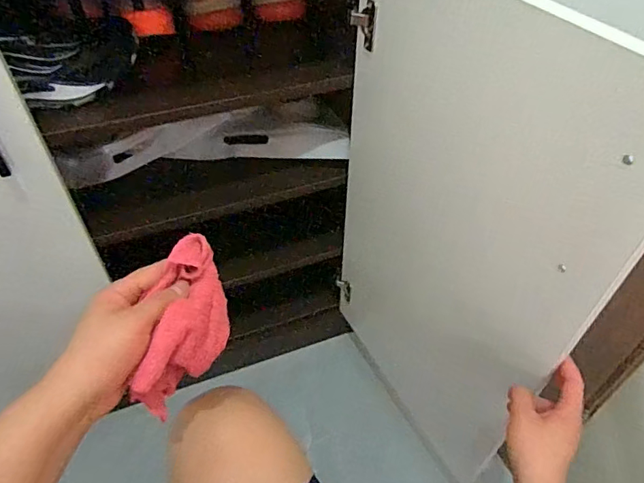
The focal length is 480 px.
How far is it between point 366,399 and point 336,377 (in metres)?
0.083

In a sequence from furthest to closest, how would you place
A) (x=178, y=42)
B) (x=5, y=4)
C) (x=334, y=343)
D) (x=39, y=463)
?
(x=334, y=343)
(x=178, y=42)
(x=5, y=4)
(x=39, y=463)

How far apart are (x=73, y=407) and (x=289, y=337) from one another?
0.794m

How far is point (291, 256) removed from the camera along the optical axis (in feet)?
3.140

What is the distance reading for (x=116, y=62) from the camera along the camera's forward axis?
0.669 metres

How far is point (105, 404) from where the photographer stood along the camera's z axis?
1.135 ft

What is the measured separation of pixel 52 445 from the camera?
32.2 centimetres

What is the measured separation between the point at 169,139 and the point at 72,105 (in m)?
0.212

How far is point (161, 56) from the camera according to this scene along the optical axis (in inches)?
28.96

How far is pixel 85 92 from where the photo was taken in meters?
0.609

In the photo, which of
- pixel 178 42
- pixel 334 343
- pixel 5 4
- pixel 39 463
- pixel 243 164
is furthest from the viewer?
pixel 334 343

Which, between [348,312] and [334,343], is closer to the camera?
[348,312]

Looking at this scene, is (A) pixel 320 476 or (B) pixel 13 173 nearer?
(B) pixel 13 173

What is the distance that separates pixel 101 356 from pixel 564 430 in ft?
1.375

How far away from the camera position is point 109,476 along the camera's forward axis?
0.870m

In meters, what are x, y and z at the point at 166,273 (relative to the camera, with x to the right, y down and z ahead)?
(-0.130, 0.026, 0.399)

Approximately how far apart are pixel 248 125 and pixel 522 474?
64.5cm

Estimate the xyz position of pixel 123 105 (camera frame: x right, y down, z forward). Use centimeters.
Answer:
(-29.5, -20.2, 71.0)

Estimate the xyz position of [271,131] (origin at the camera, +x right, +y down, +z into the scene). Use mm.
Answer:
(-87, -190, 824)

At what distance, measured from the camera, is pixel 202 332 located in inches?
14.91

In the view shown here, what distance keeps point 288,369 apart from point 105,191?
1.784 feet

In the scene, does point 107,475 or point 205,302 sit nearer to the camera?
point 205,302

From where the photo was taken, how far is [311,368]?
3.526 ft
